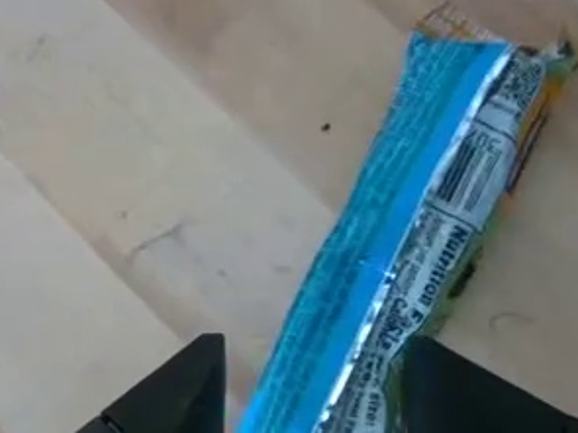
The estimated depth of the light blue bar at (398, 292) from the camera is 12.6 cm.
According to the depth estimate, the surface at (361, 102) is 15.7 cm from the camera.
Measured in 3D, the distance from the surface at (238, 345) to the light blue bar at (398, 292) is 4.0 cm.
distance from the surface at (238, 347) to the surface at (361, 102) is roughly 6.6 cm
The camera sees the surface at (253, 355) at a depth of 14.3 cm.
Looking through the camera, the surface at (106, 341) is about 14.4 cm away.
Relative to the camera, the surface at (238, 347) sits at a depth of 14.3 cm.
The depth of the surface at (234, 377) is 14.1 cm.
